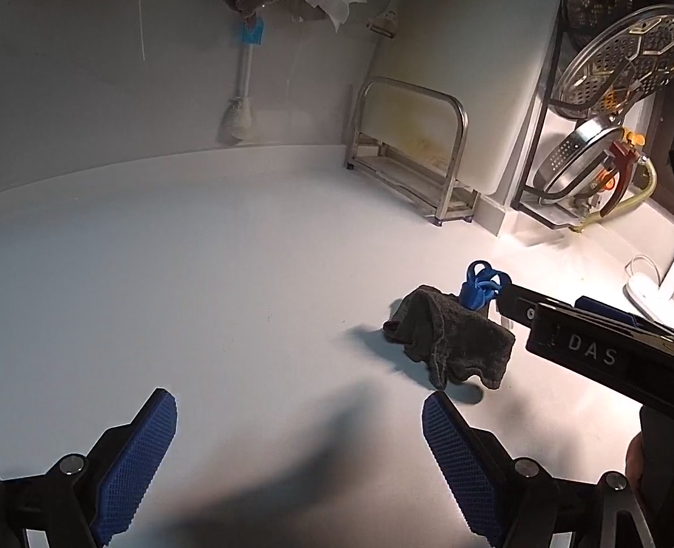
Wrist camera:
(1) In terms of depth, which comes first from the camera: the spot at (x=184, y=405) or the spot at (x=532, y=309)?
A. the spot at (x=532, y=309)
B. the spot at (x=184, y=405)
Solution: A
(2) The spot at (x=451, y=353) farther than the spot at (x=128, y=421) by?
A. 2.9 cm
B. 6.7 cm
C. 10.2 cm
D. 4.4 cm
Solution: B
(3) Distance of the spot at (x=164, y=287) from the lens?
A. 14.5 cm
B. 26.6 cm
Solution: B
